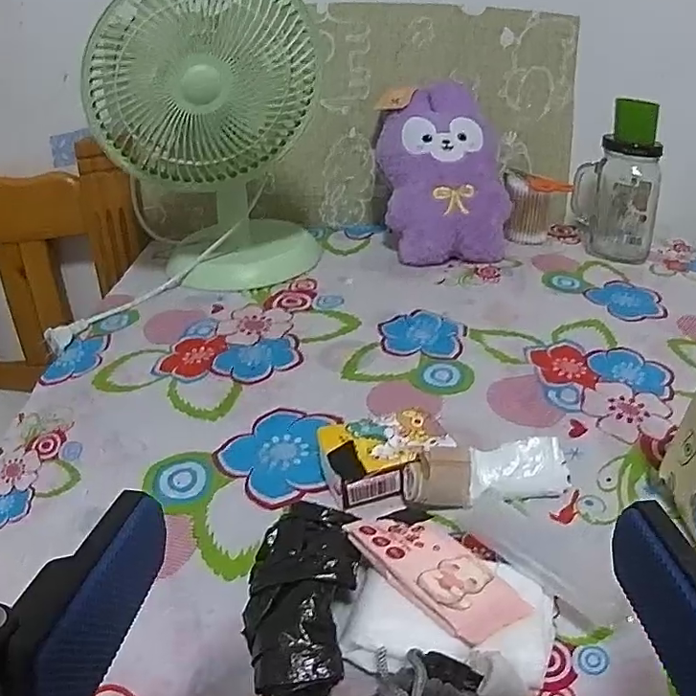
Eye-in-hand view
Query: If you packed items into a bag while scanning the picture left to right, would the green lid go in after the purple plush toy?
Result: yes
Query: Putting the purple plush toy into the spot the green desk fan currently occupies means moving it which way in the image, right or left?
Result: left
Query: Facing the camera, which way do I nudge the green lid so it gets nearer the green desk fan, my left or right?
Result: right
